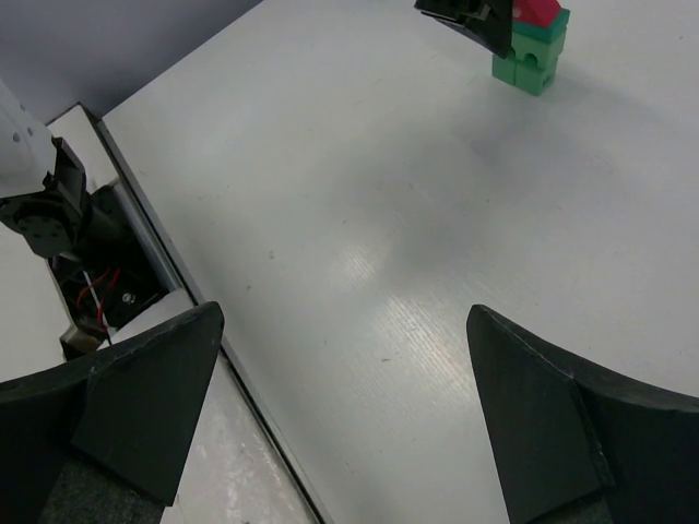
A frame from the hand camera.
Teleop check — nudging the hand 0.47 m forward, would it still be short of the green block at pixel (x=549, y=33)? Write 1 for yes and 0 for no. -> 0
Which direction and how far sideways to align the fingertips with the green block at pixel (x=549, y=33), in m? Round it. Use signs: + is left. -> -0.18
